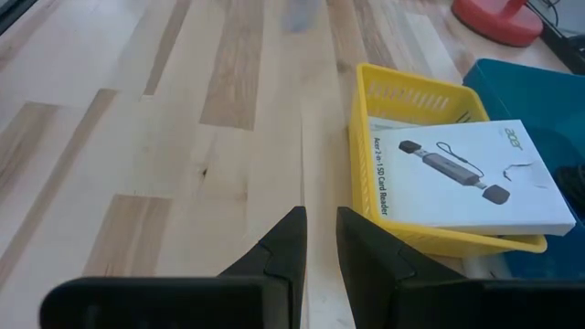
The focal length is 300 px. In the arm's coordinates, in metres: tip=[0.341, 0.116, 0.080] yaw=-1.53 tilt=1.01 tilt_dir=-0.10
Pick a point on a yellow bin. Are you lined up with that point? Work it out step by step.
Yellow bin: at (398, 96)
Spot straight below the gripper: (276, 288)
Gap right in the image ≈ 0.098 m
Gap up in the image ≈ 0.160 m
Image right, in the arm's axes = (cos(yaw), sin(yaw)) = (cos(-1.53), sin(-1.53)) = (0.041, -0.999)
Image up, in the arm's axes = (-sin(yaw), cos(yaw)) = (0.999, 0.041)
Move = gap right × image right + gap up × image up = 0.098 × (0.041, -0.999) + 0.160 × (0.999, 0.041) = (0.164, -0.091) m
New position = tip + move = (0.341, 0.116) + (0.164, -0.091) = (0.505, 0.025) m
Length of the move = √(0.164² + (-0.091)²) = 0.188 m
Lined up (within 0.02 m)? 0.188 ≥ 0.02, so no
